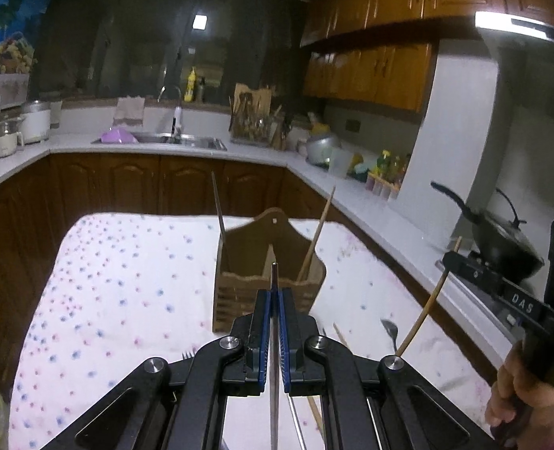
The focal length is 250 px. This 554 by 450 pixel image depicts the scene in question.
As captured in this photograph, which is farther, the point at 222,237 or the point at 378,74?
the point at 378,74

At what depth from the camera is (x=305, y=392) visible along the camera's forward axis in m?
0.063

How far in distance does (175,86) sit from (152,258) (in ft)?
5.436

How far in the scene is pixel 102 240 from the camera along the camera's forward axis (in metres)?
0.455

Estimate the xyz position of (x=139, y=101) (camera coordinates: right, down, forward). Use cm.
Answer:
(-96.5, -88.9, 138.0)

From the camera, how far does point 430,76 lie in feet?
2.548

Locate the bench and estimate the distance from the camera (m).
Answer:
(123, 290), 0.357 m

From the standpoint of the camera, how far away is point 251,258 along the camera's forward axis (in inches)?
14.31

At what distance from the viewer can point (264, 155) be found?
1487 mm

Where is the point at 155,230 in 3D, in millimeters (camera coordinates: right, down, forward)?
(-293, 12, 543)

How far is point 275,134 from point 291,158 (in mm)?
259

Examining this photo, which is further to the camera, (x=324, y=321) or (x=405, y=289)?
(x=405, y=289)

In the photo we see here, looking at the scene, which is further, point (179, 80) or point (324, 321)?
point (179, 80)

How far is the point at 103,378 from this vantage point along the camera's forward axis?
0.683 feet

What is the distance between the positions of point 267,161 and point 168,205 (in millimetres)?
618

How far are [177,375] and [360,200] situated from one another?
1.046 meters

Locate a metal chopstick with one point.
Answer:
(274, 369)

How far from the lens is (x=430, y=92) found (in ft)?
2.672

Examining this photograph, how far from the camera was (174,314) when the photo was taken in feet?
1.149
